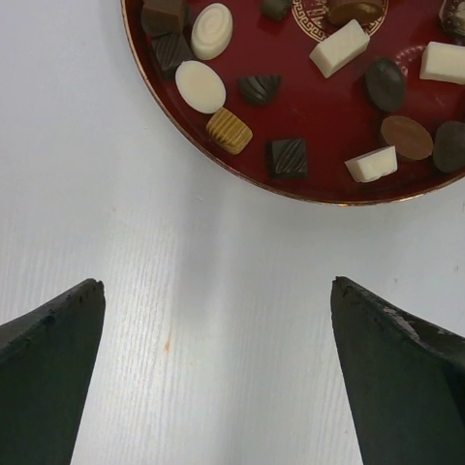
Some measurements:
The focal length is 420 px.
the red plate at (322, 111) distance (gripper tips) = 19.1 centimeters
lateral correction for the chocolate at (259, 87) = Right 2.8 centimeters
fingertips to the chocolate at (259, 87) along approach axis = 16.9 centimeters
